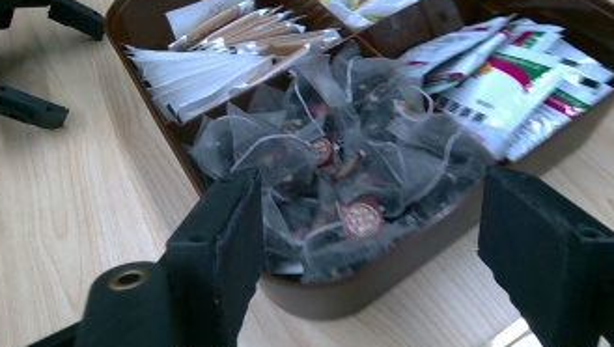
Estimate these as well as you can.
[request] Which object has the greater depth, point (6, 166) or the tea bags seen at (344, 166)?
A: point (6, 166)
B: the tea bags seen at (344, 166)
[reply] A
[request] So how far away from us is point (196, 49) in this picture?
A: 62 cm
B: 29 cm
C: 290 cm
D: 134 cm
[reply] B
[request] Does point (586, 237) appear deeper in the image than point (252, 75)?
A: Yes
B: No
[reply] B
